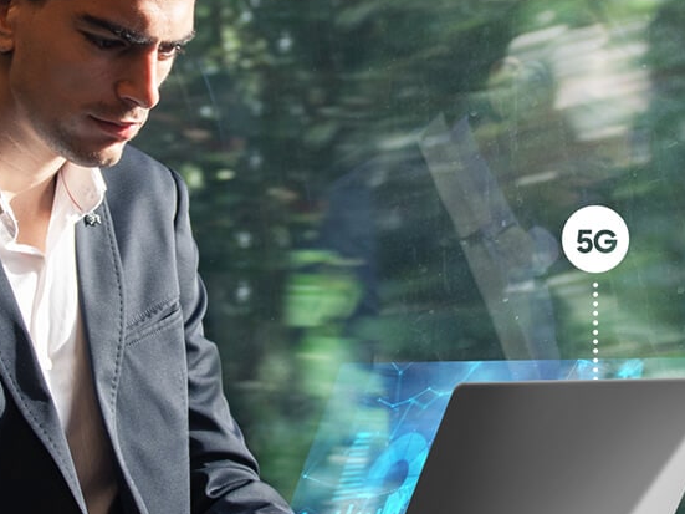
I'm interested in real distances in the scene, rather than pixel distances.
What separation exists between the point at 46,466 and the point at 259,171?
698mm

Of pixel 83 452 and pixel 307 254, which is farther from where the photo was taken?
pixel 307 254

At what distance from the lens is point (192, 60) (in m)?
2.20

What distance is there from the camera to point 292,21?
2.12 meters

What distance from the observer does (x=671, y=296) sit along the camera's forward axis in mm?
1815

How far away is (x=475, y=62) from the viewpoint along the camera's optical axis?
1.95 meters

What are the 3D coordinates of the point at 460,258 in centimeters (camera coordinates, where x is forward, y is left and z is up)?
(195, -14, 0)

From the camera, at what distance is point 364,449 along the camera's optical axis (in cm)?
119

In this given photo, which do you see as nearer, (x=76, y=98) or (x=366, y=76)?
(x=76, y=98)

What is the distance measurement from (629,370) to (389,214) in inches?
17.2

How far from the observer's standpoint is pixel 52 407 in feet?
5.13

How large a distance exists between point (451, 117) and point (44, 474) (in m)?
0.71

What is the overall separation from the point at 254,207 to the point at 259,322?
0.16 m

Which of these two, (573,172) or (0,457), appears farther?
(573,172)

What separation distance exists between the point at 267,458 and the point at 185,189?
0.40 metres

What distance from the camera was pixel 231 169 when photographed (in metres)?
2.17

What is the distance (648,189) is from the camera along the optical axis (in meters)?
1.83

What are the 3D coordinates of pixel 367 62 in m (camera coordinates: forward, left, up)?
(2.04, -0.03, 0.25)

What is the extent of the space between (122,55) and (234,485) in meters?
0.53

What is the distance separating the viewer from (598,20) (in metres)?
1.87

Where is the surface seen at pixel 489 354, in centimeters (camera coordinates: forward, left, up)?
(192, -18, -12)
